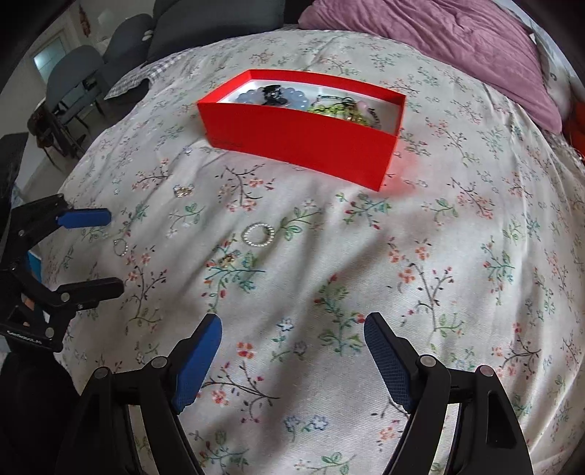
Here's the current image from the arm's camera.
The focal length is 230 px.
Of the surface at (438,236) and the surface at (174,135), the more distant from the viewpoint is the surface at (174,135).
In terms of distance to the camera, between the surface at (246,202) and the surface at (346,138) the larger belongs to the surface at (246,202).
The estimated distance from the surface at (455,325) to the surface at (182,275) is 19.7 cm.
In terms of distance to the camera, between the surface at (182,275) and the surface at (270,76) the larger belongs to the surface at (270,76).
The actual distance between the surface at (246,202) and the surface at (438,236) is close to 15.0 cm.
